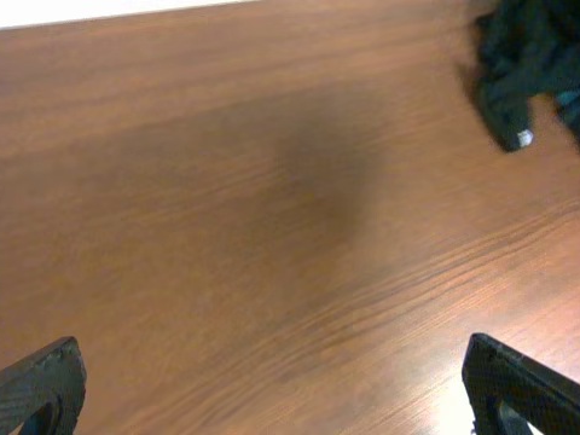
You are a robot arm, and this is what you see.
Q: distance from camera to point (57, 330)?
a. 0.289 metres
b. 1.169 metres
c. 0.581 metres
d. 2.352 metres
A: a
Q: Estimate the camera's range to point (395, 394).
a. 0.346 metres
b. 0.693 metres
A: a
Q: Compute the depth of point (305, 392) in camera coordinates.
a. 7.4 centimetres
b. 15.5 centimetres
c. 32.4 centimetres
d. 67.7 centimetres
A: c
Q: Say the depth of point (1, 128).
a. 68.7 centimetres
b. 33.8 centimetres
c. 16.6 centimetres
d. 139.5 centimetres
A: b
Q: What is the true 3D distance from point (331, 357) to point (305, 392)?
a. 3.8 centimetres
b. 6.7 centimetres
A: a
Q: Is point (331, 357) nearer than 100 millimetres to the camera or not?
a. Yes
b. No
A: b
